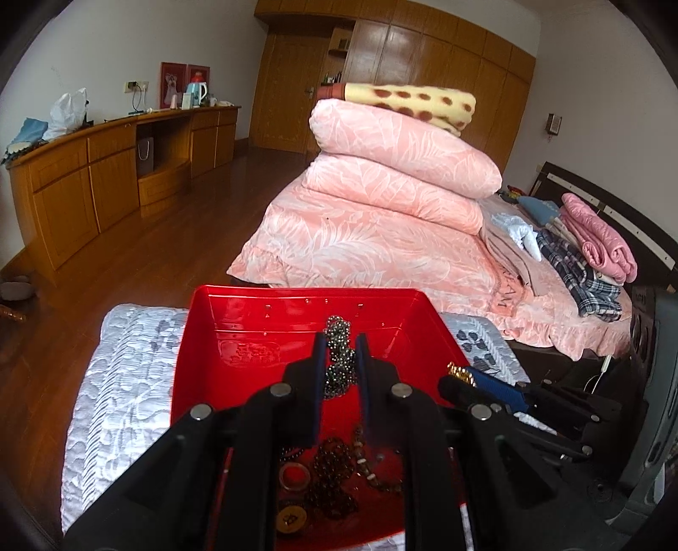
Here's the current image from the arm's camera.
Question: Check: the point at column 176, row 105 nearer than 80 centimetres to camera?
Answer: No.

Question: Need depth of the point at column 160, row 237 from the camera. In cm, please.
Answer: The depth is 119.9 centimetres.

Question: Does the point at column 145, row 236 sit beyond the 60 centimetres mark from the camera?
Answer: Yes.

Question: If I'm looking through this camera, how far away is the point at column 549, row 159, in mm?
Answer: About 1878 millimetres from the camera.

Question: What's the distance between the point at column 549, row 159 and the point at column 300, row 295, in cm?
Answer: Approximately 304.7 centimetres.

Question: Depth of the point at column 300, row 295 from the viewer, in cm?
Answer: I'd say 26.2 centimetres.

